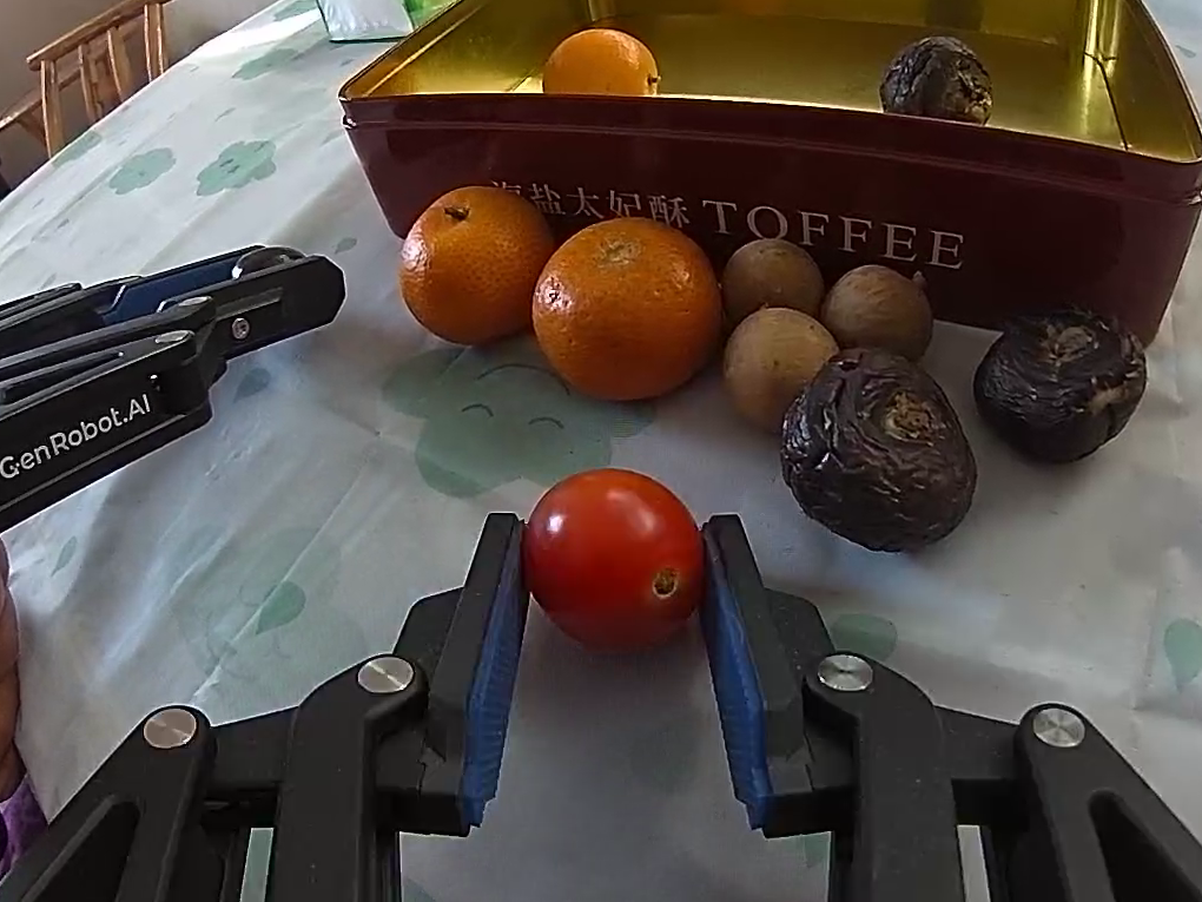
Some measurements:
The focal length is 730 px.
What's the actual width across the cherry tomato?
(A) 1.1 in
(B) 0.6 in
-> (A)
So how far away from us is the cherry tomato in this picture?
(A) 6.8 in
(B) 2.4 in
(C) 4.0 in
-> (C)
